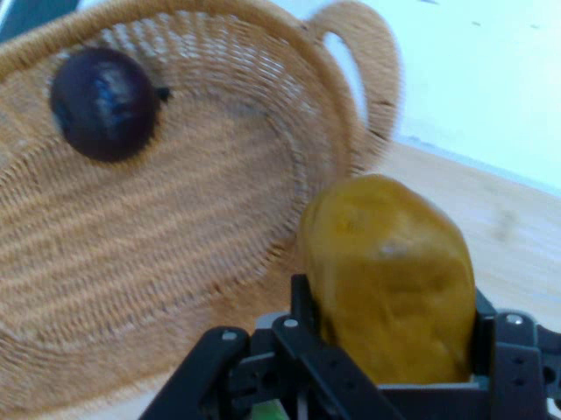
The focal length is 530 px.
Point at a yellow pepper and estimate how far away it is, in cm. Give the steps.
Position in the image: (388, 262)
Endpoints: (318, 302), (470, 263)
Span in the image = sqrt((470 - 318)**2 + (302 - 263)**2) = 157 px
Actual span ~ 4.4 cm
Distance = focal length * actual span / span in the image = 530 * 4.4 / 157 = 14.9 cm
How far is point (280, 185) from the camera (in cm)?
40.1
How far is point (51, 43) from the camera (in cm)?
36.3
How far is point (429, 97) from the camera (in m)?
0.42
